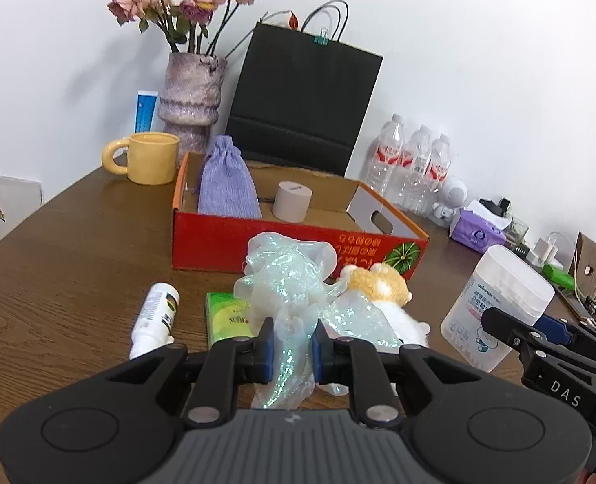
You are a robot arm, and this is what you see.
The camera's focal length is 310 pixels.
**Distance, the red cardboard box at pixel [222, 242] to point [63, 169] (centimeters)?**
about 73.0 cm

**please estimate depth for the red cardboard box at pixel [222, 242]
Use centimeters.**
about 30.7 cm

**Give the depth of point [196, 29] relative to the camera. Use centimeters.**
about 45.1 cm

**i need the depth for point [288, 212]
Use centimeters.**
about 48.1 cm

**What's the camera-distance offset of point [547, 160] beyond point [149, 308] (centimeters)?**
about 51.8 cm

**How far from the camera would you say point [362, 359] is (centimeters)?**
about 8.6 cm

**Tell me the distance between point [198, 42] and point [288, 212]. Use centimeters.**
about 37.5 cm

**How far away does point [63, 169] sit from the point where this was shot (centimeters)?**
about 66.9 cm

